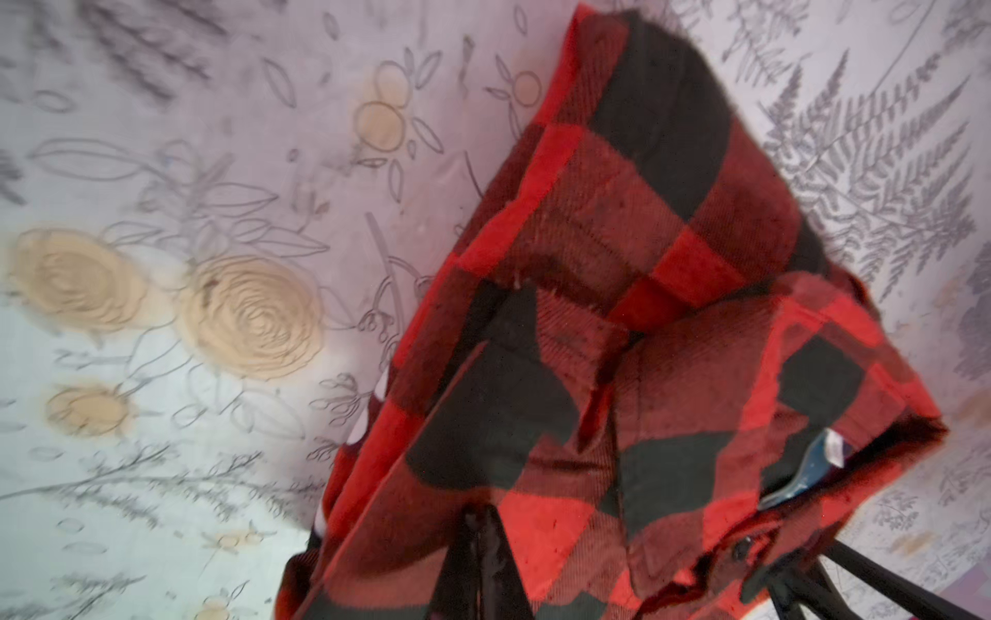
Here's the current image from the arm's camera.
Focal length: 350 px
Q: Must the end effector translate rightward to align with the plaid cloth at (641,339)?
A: yes
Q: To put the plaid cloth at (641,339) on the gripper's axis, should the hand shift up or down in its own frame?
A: up
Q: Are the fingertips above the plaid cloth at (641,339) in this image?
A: no
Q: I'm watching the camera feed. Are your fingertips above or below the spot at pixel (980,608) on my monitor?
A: above
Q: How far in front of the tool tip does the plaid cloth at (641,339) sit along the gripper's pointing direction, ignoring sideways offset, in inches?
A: 1.0 inches
